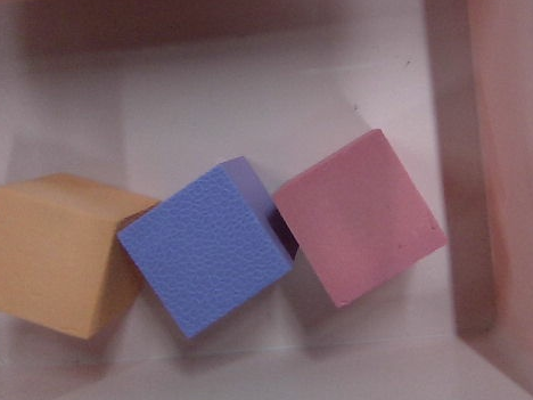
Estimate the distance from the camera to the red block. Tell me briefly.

That's 0.25 metres.

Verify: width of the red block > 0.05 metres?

yes

